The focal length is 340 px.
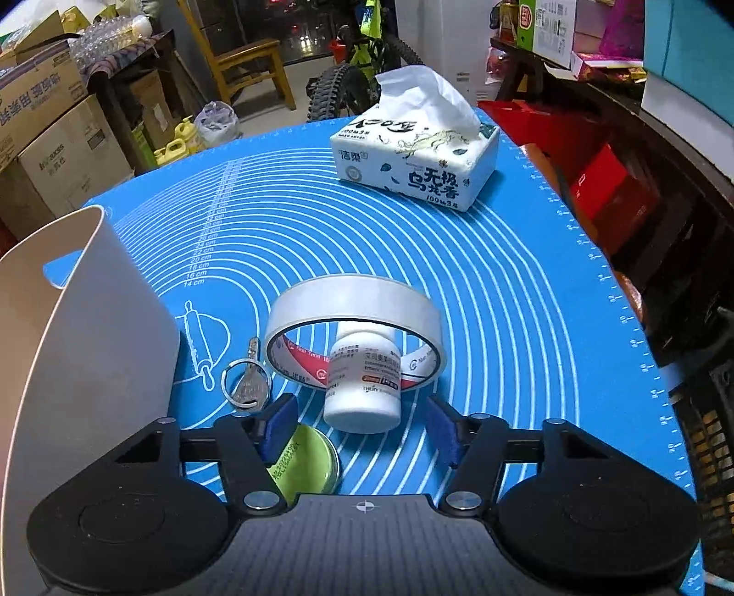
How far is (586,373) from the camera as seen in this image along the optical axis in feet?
0.594

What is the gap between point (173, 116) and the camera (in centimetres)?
123.1

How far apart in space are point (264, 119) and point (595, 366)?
1.978 m

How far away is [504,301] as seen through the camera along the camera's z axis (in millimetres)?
218

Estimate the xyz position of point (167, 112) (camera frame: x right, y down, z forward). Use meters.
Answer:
(-0.922, -0.973, 1.168)

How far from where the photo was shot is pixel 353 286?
13.5cm

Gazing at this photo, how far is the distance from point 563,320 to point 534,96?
1040 mm

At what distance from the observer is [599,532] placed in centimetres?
4.0

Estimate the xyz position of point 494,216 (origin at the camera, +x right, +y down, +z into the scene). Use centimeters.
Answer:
(10.9, -9.0, 26.8)

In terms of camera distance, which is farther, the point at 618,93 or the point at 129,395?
the point at 618,93

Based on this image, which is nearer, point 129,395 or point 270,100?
point 129,395

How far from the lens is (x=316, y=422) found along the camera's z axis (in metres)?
0.189

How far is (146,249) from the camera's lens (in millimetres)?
311

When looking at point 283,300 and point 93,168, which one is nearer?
point 283,300

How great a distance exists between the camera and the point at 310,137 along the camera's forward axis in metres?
0.389

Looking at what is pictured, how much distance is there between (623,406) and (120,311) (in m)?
0.299

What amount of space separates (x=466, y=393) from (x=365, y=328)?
2.77 inches

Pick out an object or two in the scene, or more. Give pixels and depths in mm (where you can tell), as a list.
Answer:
- white tape roll (353, 294): 134 mm
- white pill bottle (362, 385): 154 mm
- green tin (307, 463): 158 mm
- blue mat (504, 298): 219 mm
- ring (247, 385)
- tissue box (413, 161): 253 mm
